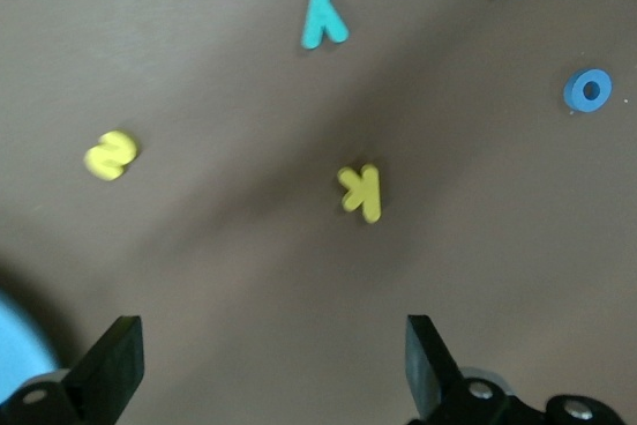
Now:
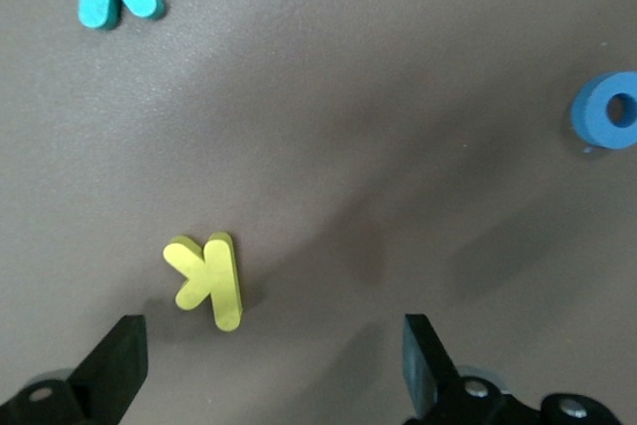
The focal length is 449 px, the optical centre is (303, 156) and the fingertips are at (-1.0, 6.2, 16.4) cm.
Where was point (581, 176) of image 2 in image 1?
[567, 127]
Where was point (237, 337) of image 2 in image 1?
[373, 229]
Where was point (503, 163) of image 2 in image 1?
[526, 121]
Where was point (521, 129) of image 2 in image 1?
[536, 102]
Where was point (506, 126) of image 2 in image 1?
[528, 100]
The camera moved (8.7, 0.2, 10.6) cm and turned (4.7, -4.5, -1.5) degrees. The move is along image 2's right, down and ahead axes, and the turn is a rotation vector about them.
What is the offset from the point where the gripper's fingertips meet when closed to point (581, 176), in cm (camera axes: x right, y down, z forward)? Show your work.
Match in image 1: (567, 127)
Lens distortion: small
Without the rotation = (567, 127) rotated by (-4.7, 4.5, 1.5) degrees = (617, 171)
Disparity in x = 617 - 581 = 36 px
Pixels from centre = 617 - 303 = 314 px
Depth = (focal length * move right - pixels from centre * move ahead) / disparity = (449 * 8.7 - 314 * 10.6) / 36 = (3906.3 - 3328.4) / 36 = 577.9 / 36 = 16.1 cm
Right of the camera = (x - centre x) * depth / focal length = (581 - 303) * 16.1 / 449 = 10.0 cm
Down from the camera = (y - centre y) * depth / focal length = (176 - 156) * 16.1 / 449 = 0.7 cm
Offset = (right, down, depth) - fingertips = (10.0, 0.7, 16.1) - (-1.0, 6.2, 16.4) = (11.0, -5.5, -0.3) cm
Between the fingers? no
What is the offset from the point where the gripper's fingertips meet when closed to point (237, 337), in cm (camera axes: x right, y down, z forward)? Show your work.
Match in image 1: (373, 229)
Lens distortion: small
Without the rotation = (373, 229) rotated by (-4.7, 4.5, 1.5) degrees = (409, 271)
Disparity in x = 409 - 237 = 172 px
Pixels from centre = 409 - 303 = 106 px
Depth = (focal length * move right - pixels from centre * move ahead) / disparity = (449 * 8.7 - 106 * 10.6) / 172 = (3906.3 - 1123.6) / 172 = 2782.7 / 172 = 16.2 cm
Right of the camera = (x - centre x) * depth / focal length = (237 - 303) * 16.2 / 449 = -2.4 cm
Down from the camera = (y - centre y) * depth / focal length = (337 - 156) * 16.2 / 449 = 6.5 cm
Offset = (right, down, depth) - fingertips = (-2.4, 6.5, 16.2) - (-1.0, 6.2, 16.4) = (-1.4, 0.3, -0.2) cm
Between the fingers? yes
